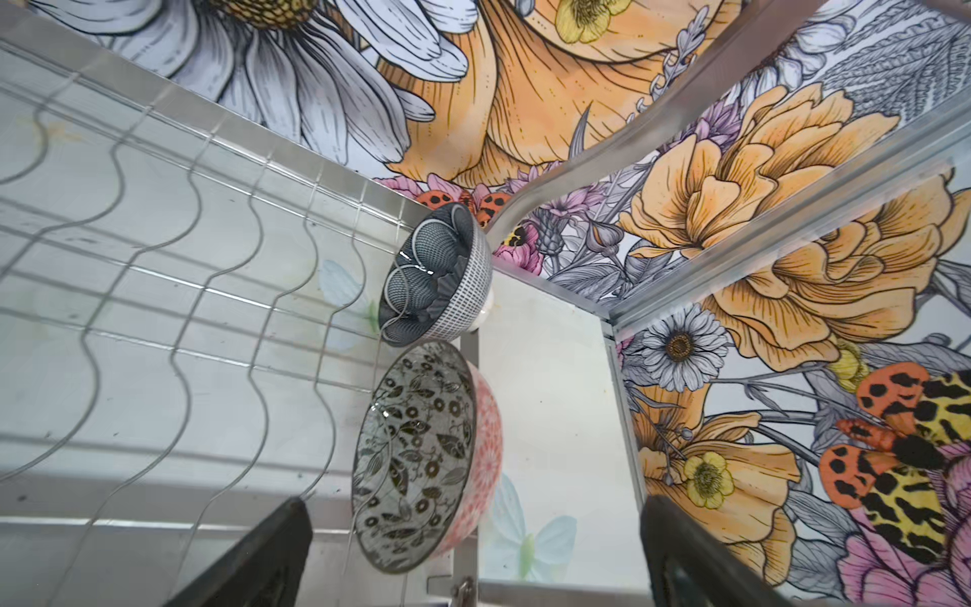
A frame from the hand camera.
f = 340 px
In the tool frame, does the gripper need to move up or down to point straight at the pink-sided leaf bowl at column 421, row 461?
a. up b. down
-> b.
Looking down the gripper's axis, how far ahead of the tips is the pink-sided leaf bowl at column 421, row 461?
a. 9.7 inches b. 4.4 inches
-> b.
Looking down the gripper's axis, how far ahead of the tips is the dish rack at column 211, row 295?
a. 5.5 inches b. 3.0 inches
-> a.
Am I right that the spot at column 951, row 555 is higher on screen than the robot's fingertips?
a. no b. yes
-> a.
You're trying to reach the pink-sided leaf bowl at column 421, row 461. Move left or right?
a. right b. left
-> b.
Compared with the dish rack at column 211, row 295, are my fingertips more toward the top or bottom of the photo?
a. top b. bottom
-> b.
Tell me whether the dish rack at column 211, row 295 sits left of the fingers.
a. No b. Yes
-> b.
